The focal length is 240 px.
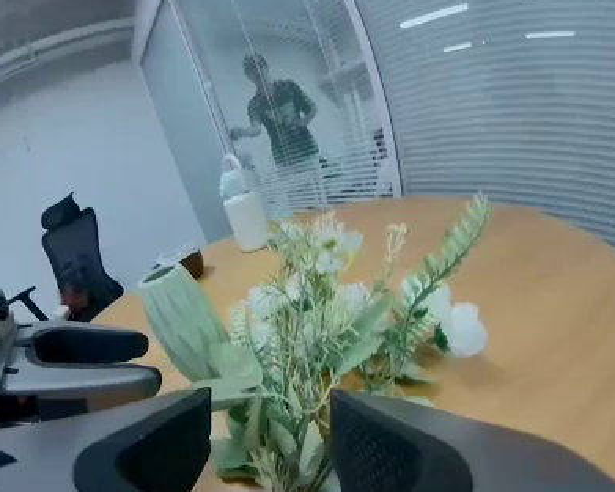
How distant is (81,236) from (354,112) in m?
1.628

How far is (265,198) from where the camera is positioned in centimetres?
138.2

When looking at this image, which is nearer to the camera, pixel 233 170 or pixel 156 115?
pixel 233 170

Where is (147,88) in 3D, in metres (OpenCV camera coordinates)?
(-1.580, -1.714, 1.937)

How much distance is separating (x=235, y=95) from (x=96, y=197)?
1.827 m

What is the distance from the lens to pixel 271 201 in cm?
135.4

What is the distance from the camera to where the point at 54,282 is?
1.581 m

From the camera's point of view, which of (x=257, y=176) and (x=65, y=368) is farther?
(x=257, y=176)

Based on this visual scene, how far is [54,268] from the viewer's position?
3.451 feet

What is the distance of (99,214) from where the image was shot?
1838 mm

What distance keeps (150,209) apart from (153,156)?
56.3cm

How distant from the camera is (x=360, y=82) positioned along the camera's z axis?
0.721m

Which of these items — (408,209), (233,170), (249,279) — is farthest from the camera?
(408,209)

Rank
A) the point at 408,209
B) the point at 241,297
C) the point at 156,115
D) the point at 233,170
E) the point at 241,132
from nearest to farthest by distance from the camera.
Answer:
the point at 241,297
the point at 233,170
the point at 408,209
the point at 241,132
the point at 156,115

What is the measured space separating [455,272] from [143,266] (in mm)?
2682

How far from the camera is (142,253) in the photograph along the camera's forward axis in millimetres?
2132

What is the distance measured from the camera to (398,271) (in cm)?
32.3

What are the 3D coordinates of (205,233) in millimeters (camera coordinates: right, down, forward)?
(-1110, -157, 2447)

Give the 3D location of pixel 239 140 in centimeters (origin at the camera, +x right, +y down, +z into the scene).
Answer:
(-37.4, -62.0, 130.2)

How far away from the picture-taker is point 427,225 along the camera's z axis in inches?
17.69

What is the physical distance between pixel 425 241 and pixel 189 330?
0.376 m

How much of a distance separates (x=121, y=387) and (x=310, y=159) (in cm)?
103.8

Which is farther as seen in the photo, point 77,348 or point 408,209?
point 408,209
